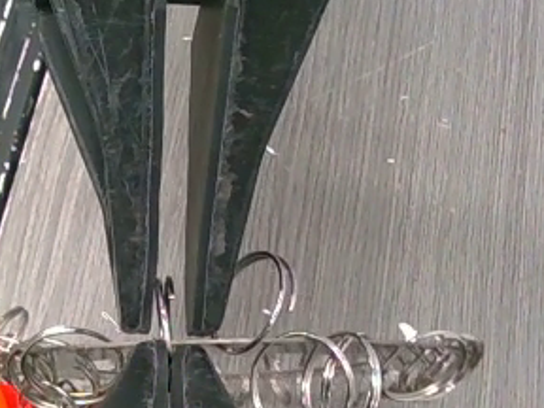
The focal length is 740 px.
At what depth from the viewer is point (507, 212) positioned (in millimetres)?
360

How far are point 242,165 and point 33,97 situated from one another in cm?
25.4

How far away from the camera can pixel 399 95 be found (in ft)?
1.236

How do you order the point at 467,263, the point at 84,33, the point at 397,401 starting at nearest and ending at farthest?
the point at 84,33 → the point at 397,401 → the point at 467,263

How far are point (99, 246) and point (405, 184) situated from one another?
0.478ft

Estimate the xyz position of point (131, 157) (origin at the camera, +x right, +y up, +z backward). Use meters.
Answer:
(-0.025, 0.008, -0.129)

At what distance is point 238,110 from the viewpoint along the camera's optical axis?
129mm

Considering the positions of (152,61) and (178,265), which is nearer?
(152,61)

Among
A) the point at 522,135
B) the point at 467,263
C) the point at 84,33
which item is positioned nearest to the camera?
the point at 84,33

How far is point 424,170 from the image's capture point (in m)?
0.364

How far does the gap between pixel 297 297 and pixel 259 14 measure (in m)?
0.224

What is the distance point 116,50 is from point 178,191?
0.225m

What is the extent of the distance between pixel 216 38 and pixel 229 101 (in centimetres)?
1.8

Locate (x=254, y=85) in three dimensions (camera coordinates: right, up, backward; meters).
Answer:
(-0.003, 0.020, -0.128)

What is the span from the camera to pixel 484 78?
1.263ft

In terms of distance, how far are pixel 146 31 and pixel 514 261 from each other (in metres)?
0.271

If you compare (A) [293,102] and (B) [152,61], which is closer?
(B) [152,61]

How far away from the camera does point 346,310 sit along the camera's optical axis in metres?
0.335

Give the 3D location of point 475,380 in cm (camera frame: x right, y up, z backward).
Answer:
(8.8, -7.7, -33.0)

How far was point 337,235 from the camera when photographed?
34.7 centimetres

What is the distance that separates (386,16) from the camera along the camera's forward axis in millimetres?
392

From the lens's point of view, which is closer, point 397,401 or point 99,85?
point 99,85

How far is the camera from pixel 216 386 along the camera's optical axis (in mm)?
115
